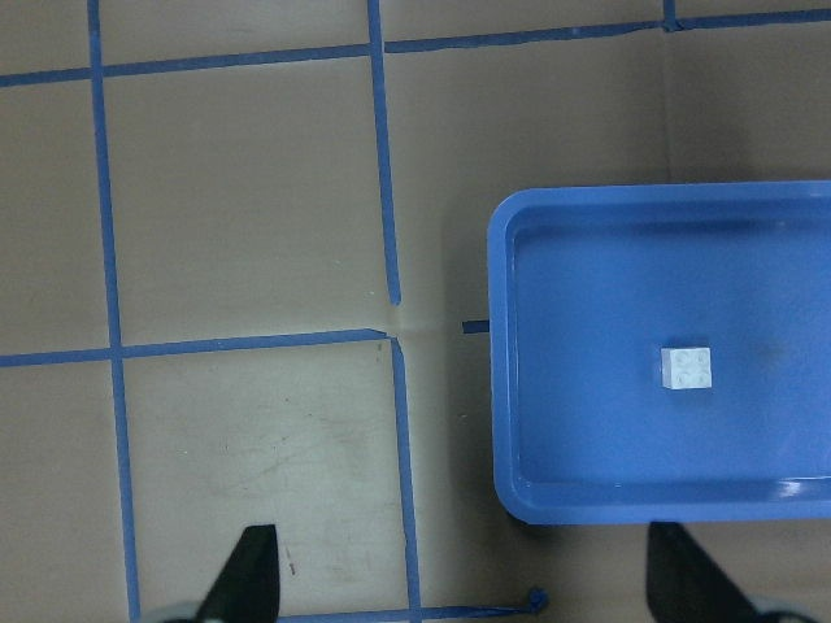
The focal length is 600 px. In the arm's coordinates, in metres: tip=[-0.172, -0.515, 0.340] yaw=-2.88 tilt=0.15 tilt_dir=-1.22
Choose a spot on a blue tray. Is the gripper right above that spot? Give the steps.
Blue tray: pixel (610, 275)
Where the gripper would land: (443, 396)
Offset right in the picture ≈ 0.142 m
Offset up in the picture ≈ 0.099 m
Picture right, in the arm's axes = (cos(yaw), sin(yaw)) = (cos(-2.88), sin(-2.88)) = (-0.966, -0.259)
Picture up, in the arm's axes = (-sin(yaw), cos(yaw)) = (0.259, -0.966)
Move = offset right × picture right + offset up × picture up = 0.142 × (-0.966, -0.259) + 0.099 × (0.259, -0.966) = (-0.112, -0.132) m
New position = tip + move = (-0.172, -0.515) + (-0.112, -0.132) = (-0.284, -0.647) m
Length of the move = √((-0.112)² + (-0.132)²) = 0.173 m
Lined up (within 0.02 m)? 0.173 ≥ 0.02, so no
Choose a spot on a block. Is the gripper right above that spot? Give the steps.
Block: pixel (684, 366)
Where the gripper would land: (443, 396)
Offset right in the picture ≈ 0.193 m
Offset up in the picture ≈ 0.022 m
Picture right, in the arm's axes = (cos(yaw), sin(yaw)) = (cos(-2.88), sin(-2.88)) = (-0.966, -0.259)
Picture up, in the arm's axes = (-sin(yaw), cos(yaw)) = (0.259, -0.966)
Move = offset right × picture right + offset up × picture up = 0.193 × (-0.966, -0.259) + 0.022 × (0.259, -0.966) = (-0.181, -0.071) m
New position = tip + move = (-0.172, -0.515) + (-0.181, -0.071) = (-0.353, -0.586) m
Length of the move = √((-0.181)² + (-0.071)²) = 0.194 m
Lined up (within 0.02 m)? 0.194 ≥ 0.02, so no
